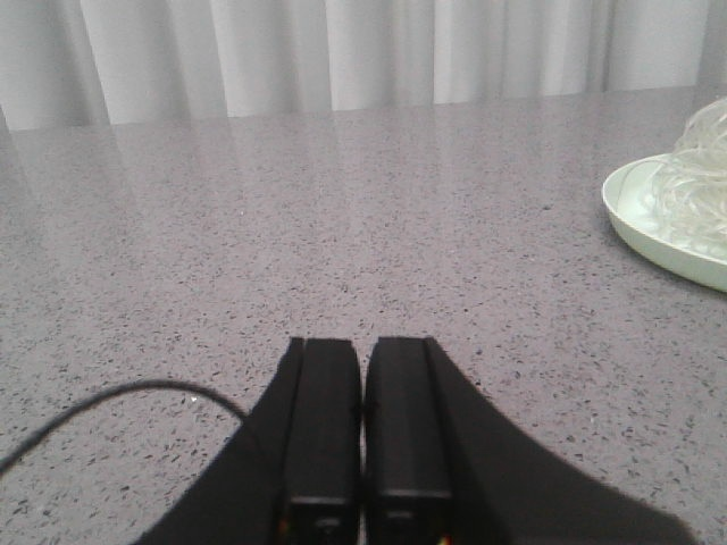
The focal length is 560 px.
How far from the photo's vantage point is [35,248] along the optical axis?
14.85 inches

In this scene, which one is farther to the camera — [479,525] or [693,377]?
[693,377]

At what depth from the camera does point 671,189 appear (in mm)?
340

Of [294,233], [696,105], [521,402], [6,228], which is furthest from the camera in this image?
[696,105]

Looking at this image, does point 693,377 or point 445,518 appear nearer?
point 445,518

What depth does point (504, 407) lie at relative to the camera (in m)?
0.209

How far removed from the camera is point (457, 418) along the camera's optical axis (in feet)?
0.269

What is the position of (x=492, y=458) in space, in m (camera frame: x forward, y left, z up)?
(0.072, -0.016, -0.027)

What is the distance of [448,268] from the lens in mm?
307

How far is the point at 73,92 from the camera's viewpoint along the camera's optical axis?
2.311 ft

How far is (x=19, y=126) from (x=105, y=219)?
38.9 cm

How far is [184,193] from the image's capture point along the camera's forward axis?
0.453m

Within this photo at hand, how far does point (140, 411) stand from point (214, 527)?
0.180m

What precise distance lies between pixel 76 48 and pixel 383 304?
604mm

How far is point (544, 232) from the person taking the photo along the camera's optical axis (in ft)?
1.111

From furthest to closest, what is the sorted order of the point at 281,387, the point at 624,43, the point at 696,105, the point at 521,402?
the point at 624,43 → the point at 696,105 → the point at 521,402 → the point at 281,387

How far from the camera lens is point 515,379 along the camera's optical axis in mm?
222

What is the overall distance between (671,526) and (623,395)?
16.5 cm

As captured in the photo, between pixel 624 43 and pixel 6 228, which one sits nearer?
pixel 6 228

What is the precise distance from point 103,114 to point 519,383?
2.196ft

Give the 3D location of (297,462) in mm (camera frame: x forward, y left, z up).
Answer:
(78, 9, -30)

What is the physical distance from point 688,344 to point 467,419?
0.637 feet

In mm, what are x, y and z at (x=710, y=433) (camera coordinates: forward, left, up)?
(190, -117, -63)
